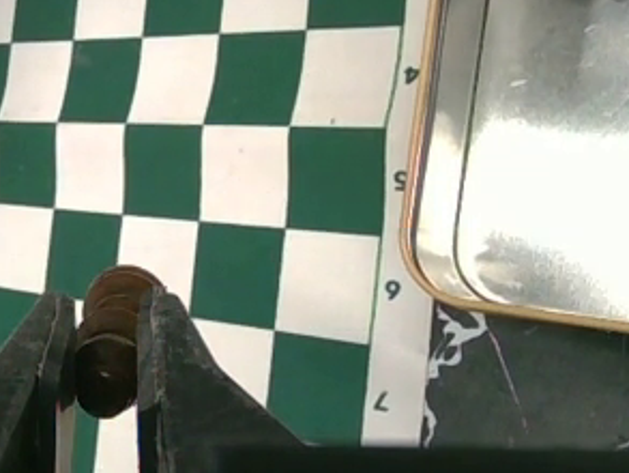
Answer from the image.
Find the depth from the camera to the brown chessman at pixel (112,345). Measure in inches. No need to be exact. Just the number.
5

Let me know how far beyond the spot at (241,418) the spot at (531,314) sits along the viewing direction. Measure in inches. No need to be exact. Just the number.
8

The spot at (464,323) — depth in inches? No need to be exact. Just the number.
12

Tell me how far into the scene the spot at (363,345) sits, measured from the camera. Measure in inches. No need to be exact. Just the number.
13

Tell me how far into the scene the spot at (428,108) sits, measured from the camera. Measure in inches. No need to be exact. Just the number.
12

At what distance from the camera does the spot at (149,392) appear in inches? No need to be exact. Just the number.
4

